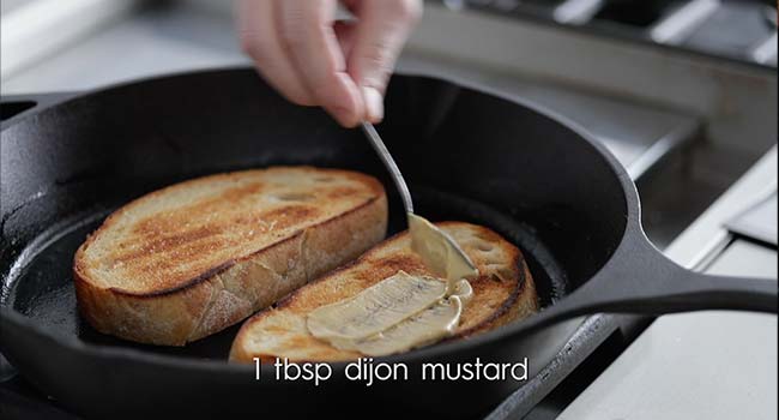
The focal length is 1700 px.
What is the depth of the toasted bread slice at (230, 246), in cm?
65.3
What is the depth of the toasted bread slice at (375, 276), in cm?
61.4
